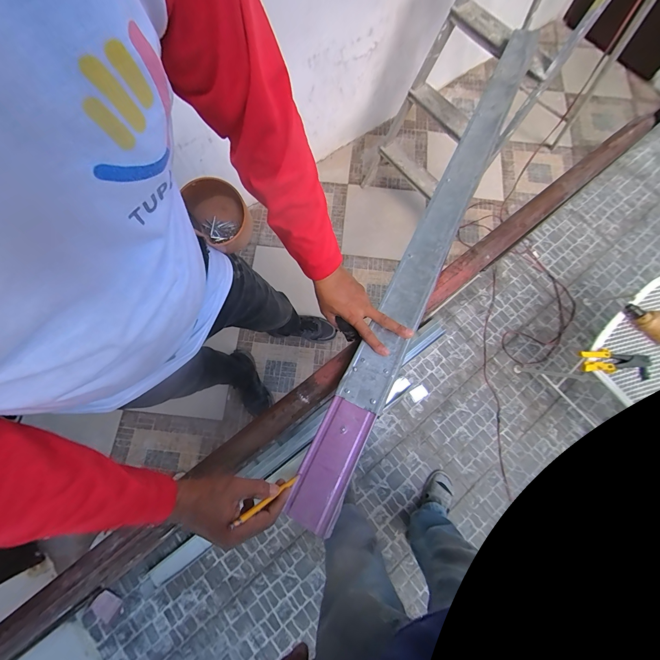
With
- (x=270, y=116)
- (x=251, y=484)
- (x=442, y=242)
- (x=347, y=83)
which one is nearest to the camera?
(x=270, y=116)

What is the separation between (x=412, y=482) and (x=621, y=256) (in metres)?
1.587

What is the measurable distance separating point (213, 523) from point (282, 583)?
1.038 metres

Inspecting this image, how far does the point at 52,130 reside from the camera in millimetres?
151

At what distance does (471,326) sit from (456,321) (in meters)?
0.074

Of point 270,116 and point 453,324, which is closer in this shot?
point 270,116

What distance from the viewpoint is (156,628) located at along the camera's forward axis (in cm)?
106.5

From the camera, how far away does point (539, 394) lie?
1317mm

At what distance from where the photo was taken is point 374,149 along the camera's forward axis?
1.746 metres

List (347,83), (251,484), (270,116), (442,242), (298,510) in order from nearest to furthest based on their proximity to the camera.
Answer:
1. (270,116)
2. (251,484)
3. (298,510)
4. (442,242)
5. (347,83)

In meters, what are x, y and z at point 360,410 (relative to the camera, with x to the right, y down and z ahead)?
(0.048, 0.126, 0.477)

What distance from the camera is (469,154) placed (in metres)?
0.721

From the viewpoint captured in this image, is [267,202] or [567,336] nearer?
[267,202]

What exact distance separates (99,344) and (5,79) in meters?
0.173

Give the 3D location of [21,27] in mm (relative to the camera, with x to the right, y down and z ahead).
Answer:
(-125, -122, 123)

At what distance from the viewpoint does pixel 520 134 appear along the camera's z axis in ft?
6.716

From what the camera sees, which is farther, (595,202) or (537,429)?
(595,202)

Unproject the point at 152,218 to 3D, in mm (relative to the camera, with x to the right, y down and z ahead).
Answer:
(-138, -87, 236)

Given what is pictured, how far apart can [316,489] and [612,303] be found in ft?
5.654

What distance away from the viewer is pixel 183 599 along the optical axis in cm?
108.8

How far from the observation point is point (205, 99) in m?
0.281

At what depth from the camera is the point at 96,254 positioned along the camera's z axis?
21.1cm

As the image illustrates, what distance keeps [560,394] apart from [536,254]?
2.335 ft
